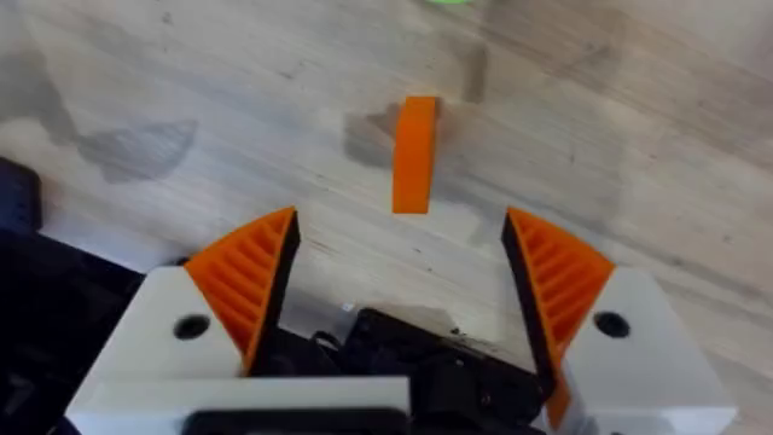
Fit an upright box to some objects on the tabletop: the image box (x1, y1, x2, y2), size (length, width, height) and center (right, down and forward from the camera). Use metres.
1. orange rectangular block: [393, 97, 436, 214], [0.042, 0.022, 0.087], [0.019, -0.044, 0.270] m

